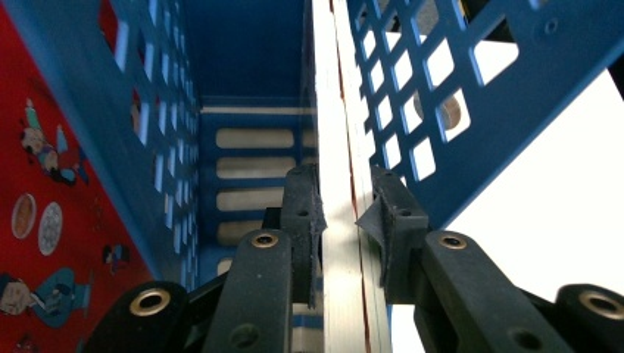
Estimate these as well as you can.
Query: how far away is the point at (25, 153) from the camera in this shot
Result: The point at (25, 153) sits about 3.8 in away.
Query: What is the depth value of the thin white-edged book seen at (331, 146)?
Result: Somewhere near 4.0 in.
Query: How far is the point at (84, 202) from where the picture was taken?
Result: The depth is 4.9 in.
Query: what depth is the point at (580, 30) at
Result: 2.2 in.
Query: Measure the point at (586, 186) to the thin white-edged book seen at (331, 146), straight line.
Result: Approximately 13.0 in.
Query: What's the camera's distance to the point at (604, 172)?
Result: I'd say 12.4 in.
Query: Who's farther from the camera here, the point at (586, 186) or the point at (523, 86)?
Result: It would be the point at (586, 186).
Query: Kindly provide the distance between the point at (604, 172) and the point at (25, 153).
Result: The distance is about 17.2 in.
